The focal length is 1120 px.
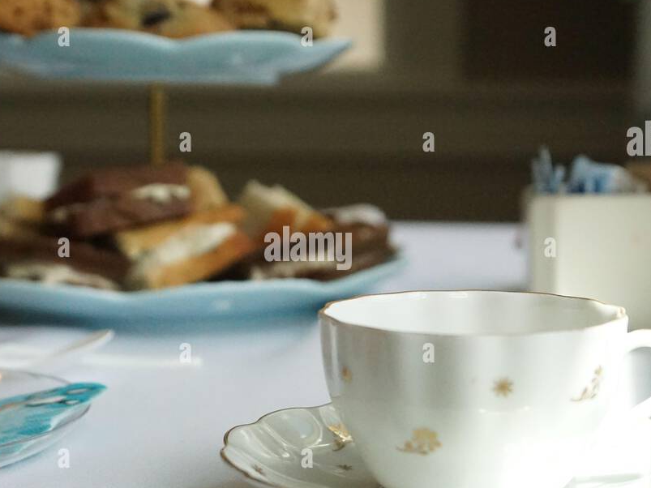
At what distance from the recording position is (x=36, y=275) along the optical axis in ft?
2.53

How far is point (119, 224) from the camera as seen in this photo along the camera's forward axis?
0.78m

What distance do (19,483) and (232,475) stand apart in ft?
0.28

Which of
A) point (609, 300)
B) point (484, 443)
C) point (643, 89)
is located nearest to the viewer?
point (484, 443)

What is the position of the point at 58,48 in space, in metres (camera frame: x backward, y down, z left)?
(-0.80, -0.14, 0.19)

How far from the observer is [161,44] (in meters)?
0.74

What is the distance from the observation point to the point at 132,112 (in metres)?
2.77

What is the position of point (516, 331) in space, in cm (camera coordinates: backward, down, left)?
(-44, 3, -7)

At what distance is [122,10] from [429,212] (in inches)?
73.3

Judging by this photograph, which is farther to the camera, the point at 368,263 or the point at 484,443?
the point at 368,263

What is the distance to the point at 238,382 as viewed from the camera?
628 mm

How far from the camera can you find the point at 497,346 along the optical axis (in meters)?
0.36

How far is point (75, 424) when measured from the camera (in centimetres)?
53

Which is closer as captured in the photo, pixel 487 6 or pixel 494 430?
pixel 494 430

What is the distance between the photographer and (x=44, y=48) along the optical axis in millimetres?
813

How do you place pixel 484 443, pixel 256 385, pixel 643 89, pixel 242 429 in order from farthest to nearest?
pixel 643 89
pixel 256 385
pixel 242 429
pixel 484 443

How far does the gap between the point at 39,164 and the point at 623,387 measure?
3.14ft

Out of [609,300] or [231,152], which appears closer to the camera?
[609,300]

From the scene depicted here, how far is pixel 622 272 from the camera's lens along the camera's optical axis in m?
0.75

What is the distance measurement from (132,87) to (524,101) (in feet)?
3.13

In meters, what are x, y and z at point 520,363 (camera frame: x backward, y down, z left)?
(-0.36, 0.04, -0.06)

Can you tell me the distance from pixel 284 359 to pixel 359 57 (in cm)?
208

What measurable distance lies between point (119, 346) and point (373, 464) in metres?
0.37
